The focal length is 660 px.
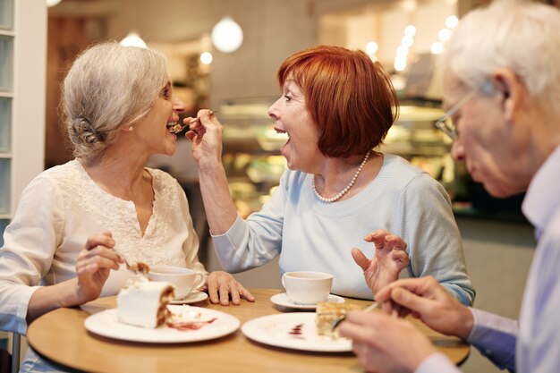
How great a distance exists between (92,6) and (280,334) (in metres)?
10.6

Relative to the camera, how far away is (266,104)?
691 centimetres

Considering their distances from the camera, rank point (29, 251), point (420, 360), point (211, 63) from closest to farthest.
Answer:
point (420, 360) < point (29, 251) < point (211, 63)

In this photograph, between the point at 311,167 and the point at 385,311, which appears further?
the point at 311,167

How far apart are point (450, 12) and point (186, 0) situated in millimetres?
3873

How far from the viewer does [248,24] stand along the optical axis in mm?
8398

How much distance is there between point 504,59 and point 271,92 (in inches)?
270

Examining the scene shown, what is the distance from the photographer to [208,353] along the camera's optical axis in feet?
4.49

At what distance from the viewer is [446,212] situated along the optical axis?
210 centimetres

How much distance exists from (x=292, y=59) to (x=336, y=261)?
2.33 feet

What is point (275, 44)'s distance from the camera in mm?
8016

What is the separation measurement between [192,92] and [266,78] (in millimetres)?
1781

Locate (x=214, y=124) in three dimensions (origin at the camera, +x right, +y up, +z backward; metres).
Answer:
(-0.23, 0.22, -2.33)

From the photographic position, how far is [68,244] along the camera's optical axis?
2029 millimetres

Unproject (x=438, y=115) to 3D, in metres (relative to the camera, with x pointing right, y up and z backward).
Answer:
(1.19, 0.53, -4.96)

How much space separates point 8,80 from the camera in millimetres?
2924

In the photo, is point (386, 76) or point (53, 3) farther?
point (53, 3)

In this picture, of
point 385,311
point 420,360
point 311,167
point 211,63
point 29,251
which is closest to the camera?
point 420,360

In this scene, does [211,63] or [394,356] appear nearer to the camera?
[394,356]

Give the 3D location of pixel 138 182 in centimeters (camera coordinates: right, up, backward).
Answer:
(-50, 2, -232)

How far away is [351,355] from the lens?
139 centimetres

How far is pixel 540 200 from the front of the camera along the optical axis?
117cm

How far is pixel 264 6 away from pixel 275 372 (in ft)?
24.2
